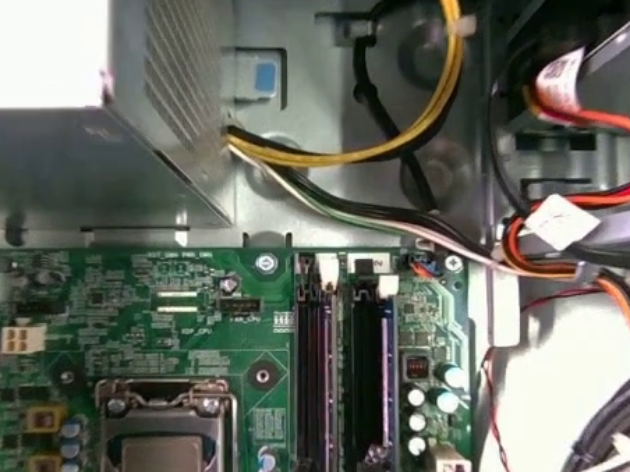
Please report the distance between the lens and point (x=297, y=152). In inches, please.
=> 7.8
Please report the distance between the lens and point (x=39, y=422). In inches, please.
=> 7.9
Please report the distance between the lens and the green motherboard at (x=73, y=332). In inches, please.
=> 8.2
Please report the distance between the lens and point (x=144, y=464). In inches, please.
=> 7.9
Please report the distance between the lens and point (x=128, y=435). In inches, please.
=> 7.9
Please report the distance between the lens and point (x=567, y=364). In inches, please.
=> 9.1
